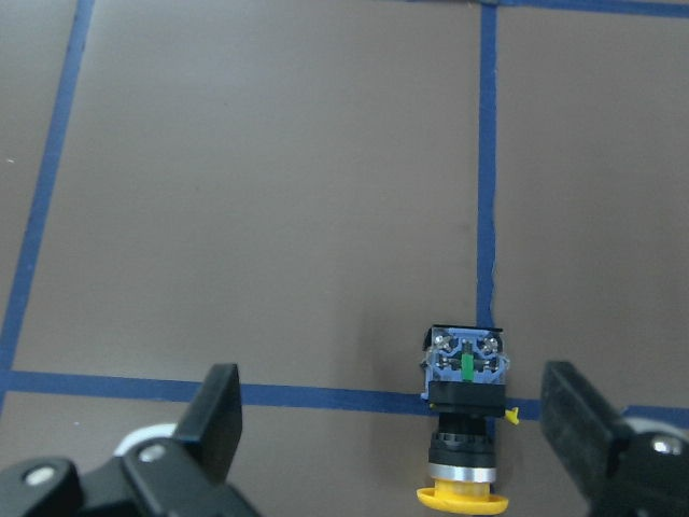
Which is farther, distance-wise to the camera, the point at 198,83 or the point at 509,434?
the point at 198,83

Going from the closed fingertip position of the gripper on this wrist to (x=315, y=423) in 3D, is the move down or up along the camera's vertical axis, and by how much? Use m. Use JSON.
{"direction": "down", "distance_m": 0.042}

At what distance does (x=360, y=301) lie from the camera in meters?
0.258

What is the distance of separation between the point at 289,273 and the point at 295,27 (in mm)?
148

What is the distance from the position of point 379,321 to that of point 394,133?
105 mm

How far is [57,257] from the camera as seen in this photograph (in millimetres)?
265

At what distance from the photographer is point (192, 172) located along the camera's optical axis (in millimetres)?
275

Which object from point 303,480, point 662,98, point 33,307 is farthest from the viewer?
point 662,98

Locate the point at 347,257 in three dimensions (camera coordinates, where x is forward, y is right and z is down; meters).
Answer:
(0.263, -0.003, 0.001)

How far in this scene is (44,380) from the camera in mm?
250

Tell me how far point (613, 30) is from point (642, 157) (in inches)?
3.19

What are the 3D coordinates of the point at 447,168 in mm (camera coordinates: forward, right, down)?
(275, 51, -48)

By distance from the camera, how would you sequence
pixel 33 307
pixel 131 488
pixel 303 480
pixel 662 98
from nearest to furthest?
pixel 131 488 → pixel 303 480 → pixel 33 307 → pixel 662 98

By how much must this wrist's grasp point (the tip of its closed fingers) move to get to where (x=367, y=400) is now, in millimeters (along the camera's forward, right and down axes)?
(87, -4, 32)

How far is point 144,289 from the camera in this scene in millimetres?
260

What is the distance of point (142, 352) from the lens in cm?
25.2

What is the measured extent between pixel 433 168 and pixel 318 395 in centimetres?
13.4

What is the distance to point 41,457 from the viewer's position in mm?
241

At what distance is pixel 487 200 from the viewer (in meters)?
0.270

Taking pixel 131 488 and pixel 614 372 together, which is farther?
pixel 614 372

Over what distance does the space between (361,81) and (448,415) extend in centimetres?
18.6

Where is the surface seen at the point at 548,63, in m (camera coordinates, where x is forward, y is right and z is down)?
(0.290, 0.112, -0.112)

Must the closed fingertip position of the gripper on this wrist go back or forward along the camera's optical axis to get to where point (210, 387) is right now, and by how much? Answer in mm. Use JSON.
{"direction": "back", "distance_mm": 28}

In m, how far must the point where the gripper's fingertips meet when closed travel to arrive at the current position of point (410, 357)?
0.094

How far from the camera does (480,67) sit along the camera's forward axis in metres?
0.289

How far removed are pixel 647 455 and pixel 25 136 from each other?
322mm

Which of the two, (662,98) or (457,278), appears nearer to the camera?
(457,278)
